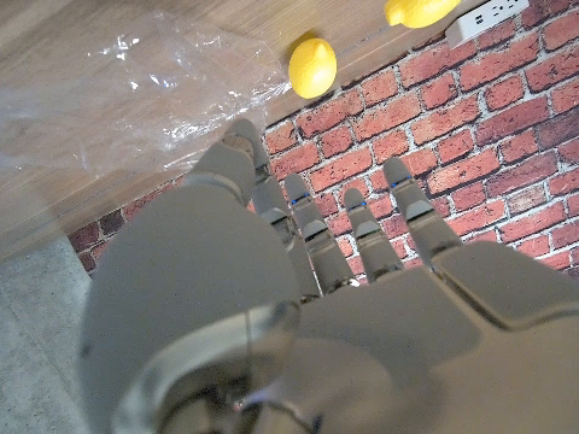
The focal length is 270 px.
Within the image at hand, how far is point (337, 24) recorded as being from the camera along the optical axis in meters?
0.333

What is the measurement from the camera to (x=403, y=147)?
28.18 inches

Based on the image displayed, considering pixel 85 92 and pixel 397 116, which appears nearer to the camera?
pixel 85 92

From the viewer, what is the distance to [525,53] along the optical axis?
2.077 feet

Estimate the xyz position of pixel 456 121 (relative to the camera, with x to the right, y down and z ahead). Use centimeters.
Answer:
(44.2, -23.2, 68.6)

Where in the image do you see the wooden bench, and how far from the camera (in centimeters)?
(34, 60), 18.0 centimeters

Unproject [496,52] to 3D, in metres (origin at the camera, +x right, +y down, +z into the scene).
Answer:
(0.513, -0.374, 0.642)

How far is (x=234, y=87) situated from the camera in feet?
1.205

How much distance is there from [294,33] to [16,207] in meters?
0.467

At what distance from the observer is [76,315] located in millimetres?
937

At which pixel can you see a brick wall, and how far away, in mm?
(492,157), 692 mm

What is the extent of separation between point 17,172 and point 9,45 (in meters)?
0.216

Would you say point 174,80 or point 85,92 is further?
point 174,80

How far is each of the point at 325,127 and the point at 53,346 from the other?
1006 mm

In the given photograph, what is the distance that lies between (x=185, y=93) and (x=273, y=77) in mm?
136

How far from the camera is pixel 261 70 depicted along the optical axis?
1.161 feet

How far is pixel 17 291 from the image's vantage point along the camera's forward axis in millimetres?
819

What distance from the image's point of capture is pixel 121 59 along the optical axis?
0.215 metres

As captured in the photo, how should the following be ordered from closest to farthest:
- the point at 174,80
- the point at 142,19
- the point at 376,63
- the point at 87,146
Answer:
1. the point at 142,19
2. the point at 174,80
3. the point at 87,146
4. the point at 376,63
